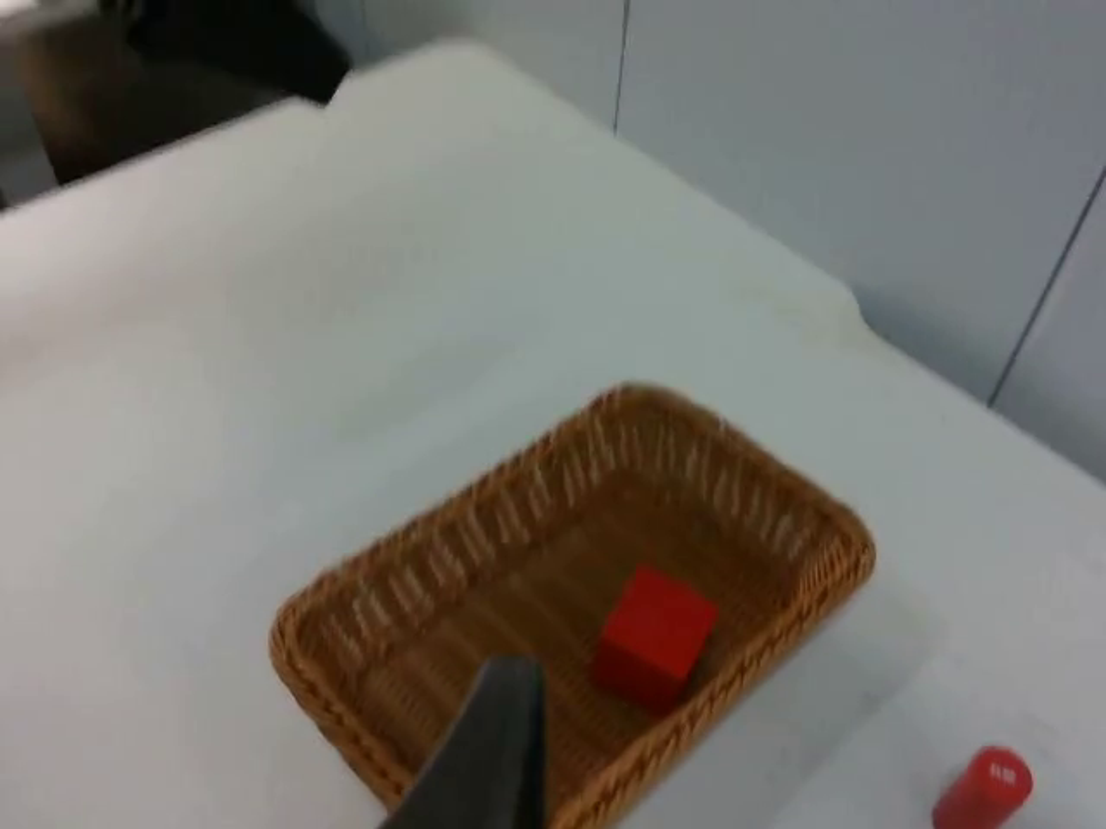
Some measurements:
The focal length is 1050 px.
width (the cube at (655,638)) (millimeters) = 50
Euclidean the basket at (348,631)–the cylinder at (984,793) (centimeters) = 32.7
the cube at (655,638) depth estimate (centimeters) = 53.9
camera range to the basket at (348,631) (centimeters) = 56.8
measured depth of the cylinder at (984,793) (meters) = 0.503
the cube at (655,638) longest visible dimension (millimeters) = 71
